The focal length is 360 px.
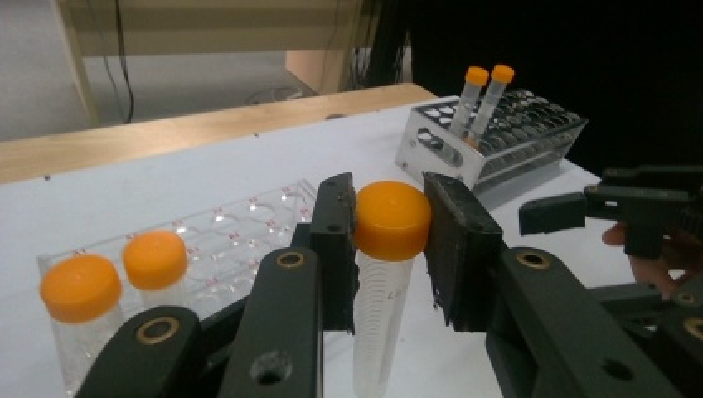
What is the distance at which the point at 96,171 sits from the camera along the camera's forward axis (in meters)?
0.326

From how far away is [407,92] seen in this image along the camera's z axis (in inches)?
26.57

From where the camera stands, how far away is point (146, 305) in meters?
0.142

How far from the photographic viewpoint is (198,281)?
0.602ft

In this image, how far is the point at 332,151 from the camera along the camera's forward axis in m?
0.431

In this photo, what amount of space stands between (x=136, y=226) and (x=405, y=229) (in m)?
0.273

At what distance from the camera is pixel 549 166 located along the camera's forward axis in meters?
0.510

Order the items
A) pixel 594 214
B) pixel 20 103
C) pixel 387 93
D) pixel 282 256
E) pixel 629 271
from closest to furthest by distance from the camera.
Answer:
1. pixel 282 256
2. pixel 594 214
3. pixel 629 271
4. pixel 387 93
5. pixel 20 103

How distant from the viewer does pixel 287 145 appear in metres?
0.422

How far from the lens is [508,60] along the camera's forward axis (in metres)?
1.129

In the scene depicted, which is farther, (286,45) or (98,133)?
(286,45)

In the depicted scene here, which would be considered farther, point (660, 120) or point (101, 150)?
point (660, 120)

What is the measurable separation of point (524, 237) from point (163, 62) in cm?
232.3

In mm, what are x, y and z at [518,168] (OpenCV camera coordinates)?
(200, -37, 429)

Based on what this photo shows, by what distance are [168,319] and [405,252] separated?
0.058 metres

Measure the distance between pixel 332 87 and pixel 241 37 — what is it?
59.2 cm

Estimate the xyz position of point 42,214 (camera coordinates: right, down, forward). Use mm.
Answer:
(-242, 12, 279)

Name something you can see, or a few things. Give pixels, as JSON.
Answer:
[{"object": "clear tube", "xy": [388, 221]}]
